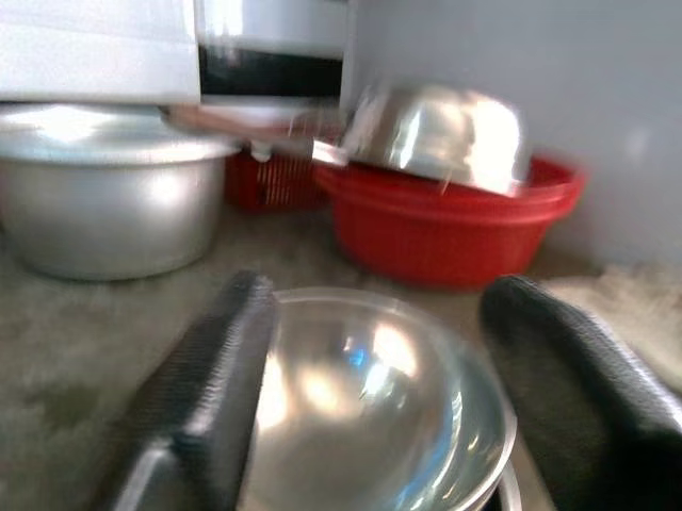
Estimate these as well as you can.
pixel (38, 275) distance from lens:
39 centimetres.
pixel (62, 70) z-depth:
61 centimetres.
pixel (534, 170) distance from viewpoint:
50 centimetres.
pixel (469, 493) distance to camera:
15 centimetres.
